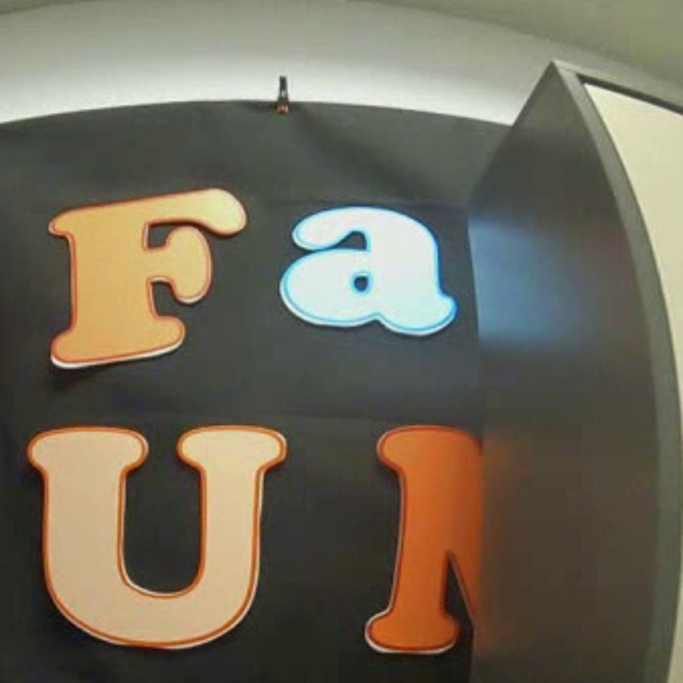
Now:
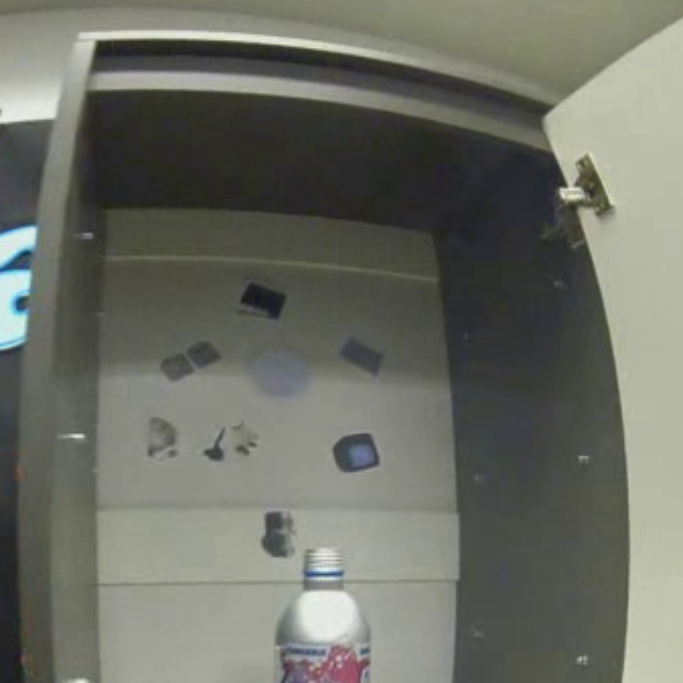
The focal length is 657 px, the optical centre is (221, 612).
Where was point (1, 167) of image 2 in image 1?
[310, 145]
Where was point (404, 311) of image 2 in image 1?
out of view
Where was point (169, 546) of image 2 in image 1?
hidden
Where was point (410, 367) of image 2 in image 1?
out of view
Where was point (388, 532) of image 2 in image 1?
out of view
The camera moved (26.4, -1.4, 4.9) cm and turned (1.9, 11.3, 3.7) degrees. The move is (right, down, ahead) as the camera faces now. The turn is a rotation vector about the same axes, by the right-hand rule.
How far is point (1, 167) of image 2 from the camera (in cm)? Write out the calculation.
Match in image 1: (310, 145)
Lens distortion: too large to triangulate
Estimated depth ≈ 72.8 cm
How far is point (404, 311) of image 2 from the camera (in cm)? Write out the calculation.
Match in image 1: out of view, so can't triangulate
Estimated depth ≈ 61.2 cm
